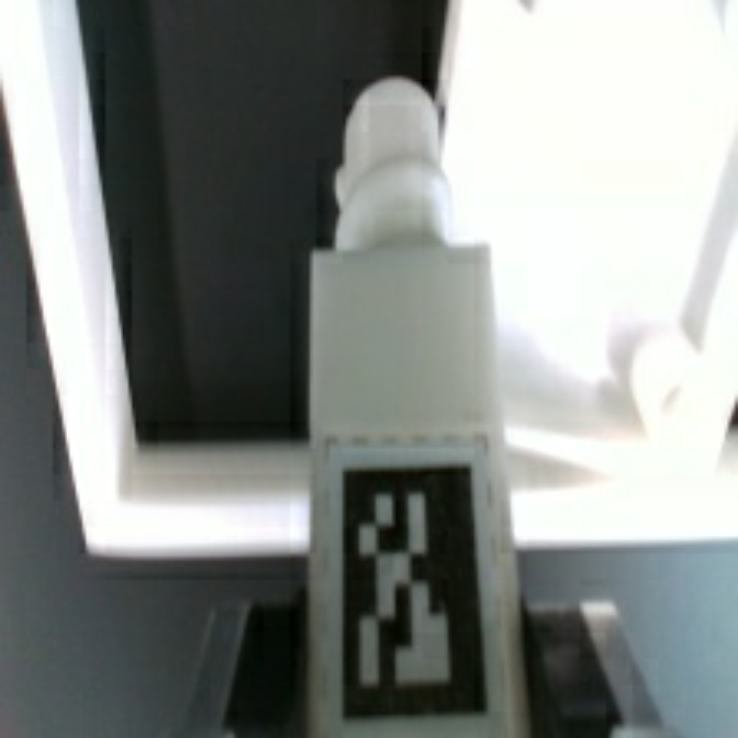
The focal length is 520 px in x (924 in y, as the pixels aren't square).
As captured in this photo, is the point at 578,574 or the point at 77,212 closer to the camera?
the point at 77,212

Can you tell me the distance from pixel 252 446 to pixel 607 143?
0.20 m

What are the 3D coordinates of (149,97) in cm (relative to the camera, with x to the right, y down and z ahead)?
(-10.8, -7.2, 25.1)

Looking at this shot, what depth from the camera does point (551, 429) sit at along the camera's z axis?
29.4 centimetres

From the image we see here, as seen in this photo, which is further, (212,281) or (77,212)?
(212,281)

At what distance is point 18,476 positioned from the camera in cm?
31.5

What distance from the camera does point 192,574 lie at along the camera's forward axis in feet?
1.12

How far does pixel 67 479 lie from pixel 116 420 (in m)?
0.06

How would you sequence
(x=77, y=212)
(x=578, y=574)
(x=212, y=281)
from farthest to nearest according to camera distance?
(x=578, y=574) → (x=212, y=281) → (x=77, y=212)

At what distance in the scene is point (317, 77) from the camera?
250mm

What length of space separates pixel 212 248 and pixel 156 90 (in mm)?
50

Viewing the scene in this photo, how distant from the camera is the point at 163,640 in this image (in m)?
0.36

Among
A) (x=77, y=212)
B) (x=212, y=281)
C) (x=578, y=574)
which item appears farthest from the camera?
(x=578, y=574)

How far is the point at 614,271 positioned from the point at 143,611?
0.32 m

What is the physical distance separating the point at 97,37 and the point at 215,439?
134mm

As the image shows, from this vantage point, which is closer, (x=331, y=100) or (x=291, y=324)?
(x=331, y=100)

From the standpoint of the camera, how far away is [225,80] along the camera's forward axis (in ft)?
0.82

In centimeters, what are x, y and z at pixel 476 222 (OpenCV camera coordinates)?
(5.3, -4.1, 26.9)

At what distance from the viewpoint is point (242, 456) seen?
0.937ft

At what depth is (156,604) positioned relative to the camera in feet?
1.15

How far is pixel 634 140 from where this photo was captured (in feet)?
0.84

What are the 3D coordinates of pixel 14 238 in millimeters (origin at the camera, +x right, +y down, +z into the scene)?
(-187, -36, 271)

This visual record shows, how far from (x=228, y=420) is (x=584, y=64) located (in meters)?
0.22
